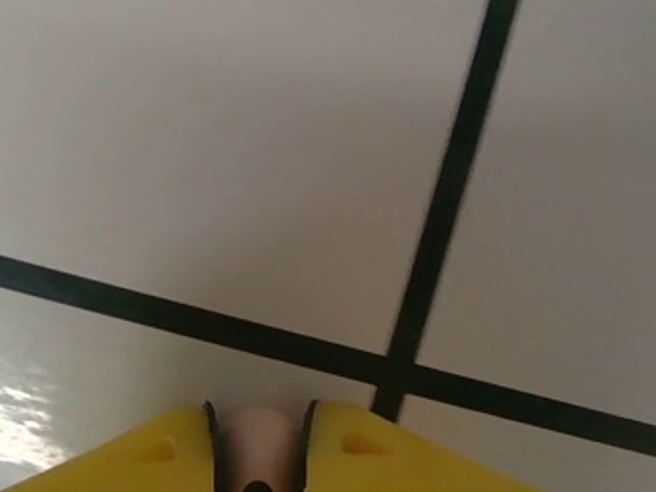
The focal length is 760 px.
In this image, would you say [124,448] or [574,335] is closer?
[124,448]

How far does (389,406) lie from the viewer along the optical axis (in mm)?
100

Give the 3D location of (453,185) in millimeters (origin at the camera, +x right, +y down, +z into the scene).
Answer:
(15, -8, 95)

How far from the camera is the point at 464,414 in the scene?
101 mm

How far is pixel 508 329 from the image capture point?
0.326 ft

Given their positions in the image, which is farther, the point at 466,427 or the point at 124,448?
the point at 466,427

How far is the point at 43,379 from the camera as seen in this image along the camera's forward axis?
9.5cm

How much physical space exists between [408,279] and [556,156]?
0.024 metres

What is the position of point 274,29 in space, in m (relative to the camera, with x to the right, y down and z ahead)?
(-0.006, -0.026, 0.090)

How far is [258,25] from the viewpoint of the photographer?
0.089 metres

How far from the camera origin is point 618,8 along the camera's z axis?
0.093 meters

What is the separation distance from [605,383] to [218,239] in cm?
5.2

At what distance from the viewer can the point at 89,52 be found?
88mm

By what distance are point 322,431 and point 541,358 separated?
0.032 m

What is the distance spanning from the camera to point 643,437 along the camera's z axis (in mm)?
104

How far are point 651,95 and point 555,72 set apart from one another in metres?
0.012

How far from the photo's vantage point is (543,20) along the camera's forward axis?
3.64 inches

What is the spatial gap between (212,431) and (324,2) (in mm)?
52

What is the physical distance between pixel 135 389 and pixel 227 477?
0.016m

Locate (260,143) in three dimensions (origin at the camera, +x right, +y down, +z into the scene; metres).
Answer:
(-0.008, -0.013, 0.092)
